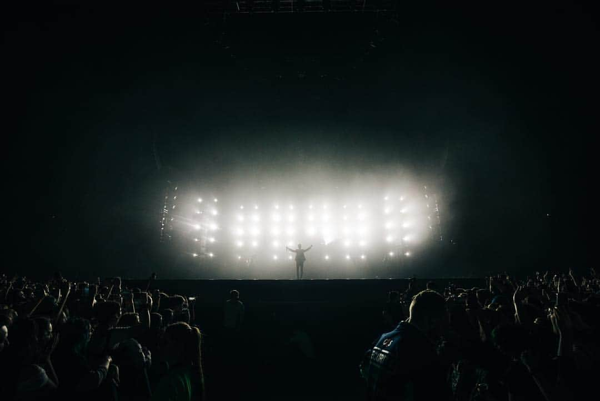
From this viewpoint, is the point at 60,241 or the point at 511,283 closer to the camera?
the point at 511,283

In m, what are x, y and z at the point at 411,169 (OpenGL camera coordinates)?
(9.86, 2.69, -21.98)

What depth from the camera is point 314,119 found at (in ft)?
68.0

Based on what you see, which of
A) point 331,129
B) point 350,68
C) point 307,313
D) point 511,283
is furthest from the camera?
point 331,129

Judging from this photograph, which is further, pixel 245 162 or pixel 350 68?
pixel 245 162

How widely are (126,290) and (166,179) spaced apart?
16.4 metres

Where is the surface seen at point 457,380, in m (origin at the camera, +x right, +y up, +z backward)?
(1.84, -2.10, -2.91)

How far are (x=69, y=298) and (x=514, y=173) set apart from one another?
24.1 metres

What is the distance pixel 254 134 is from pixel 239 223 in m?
8.59

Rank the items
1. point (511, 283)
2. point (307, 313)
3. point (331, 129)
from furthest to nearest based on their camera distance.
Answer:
point (331, 129)
point (307, 313)
point (511, 283)

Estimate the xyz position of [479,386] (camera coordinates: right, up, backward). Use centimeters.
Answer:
(175, -181, -243)

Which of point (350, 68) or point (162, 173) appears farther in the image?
point (162, 173)

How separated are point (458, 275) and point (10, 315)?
75.8 feet

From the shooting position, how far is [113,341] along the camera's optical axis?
2.98m

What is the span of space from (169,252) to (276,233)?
9.37 metres

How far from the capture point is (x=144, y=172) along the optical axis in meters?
21.1

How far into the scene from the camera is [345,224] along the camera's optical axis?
23.8 metres

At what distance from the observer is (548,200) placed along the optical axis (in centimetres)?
1670

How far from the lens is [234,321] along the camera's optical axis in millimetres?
7902

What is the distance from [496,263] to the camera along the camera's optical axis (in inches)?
692

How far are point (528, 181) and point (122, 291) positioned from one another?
24.2 metres

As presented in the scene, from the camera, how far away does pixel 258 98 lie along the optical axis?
18797mm

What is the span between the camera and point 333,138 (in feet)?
72.6
